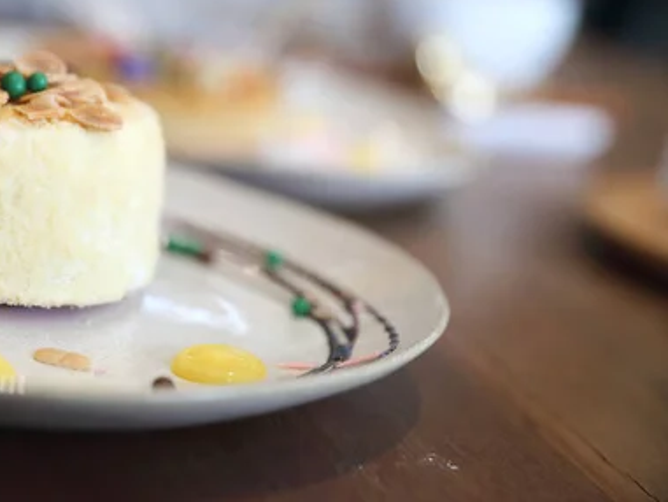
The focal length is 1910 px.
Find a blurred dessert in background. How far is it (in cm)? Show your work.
Location: (191, 90)
Opposite edges: (44, 37), (311, 132)
Size in pixels = √((311 - 44)² + (132 - 37)²) = 283 px
Real size ≈ 10.6 cm
Distance from the camera = focal length · real size / size in pixels = 1910 · 10.6 / 283 = 71.5 cm
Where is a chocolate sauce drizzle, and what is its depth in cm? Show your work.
Location: (319, 316)
Opposite edges: (174, 220), (388, 355)
Size in pixels = √((388 - 174)² + (355 - 220)²) = 253 px
Real size ≈ 6.2 cm
Distance from the camera = focal length · real size / size in pixels = 1910 · 6.2 / 253 = 46.8 cm
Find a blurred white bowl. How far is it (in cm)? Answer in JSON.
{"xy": [476, 14], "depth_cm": 84.9}
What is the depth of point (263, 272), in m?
0.504
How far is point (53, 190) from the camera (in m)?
0.451
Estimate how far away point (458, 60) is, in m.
0.849
